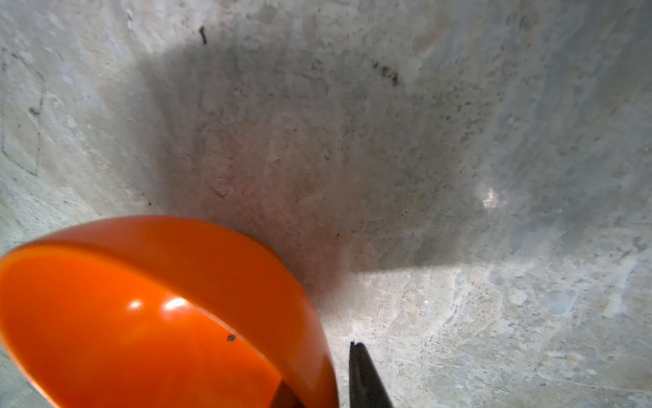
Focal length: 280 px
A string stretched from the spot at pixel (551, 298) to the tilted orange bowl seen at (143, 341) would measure 16.4cm.
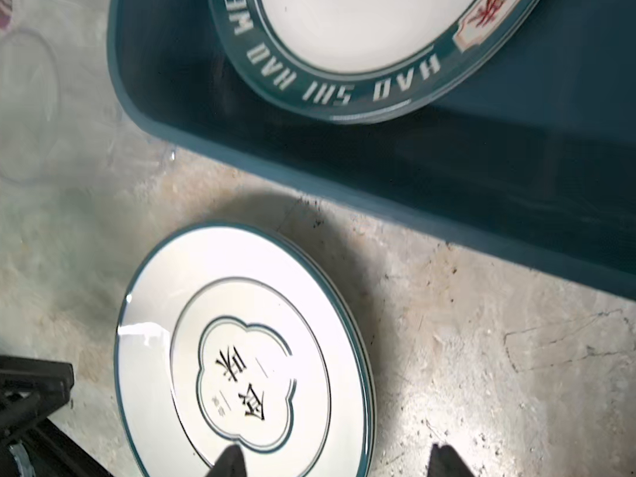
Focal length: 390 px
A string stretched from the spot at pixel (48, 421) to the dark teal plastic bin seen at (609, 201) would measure 49.2cm.
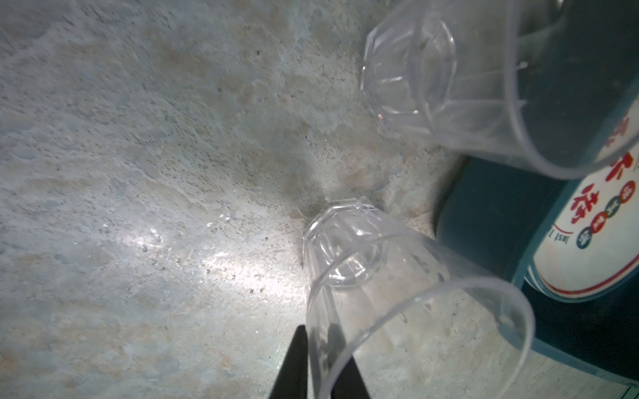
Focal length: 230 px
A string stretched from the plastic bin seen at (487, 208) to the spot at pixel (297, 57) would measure 13.1cm.
